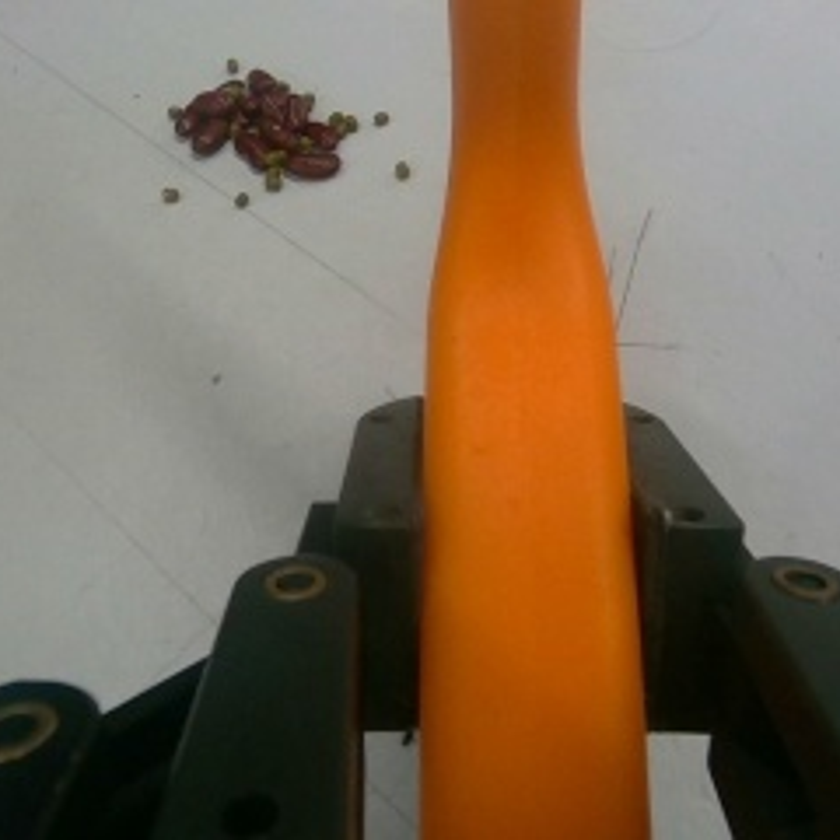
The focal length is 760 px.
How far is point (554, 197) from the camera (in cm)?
9.7
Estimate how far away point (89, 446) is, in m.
0.201
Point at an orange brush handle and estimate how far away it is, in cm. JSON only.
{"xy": [533, 673], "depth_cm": 7.3}
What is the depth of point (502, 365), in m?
0.088
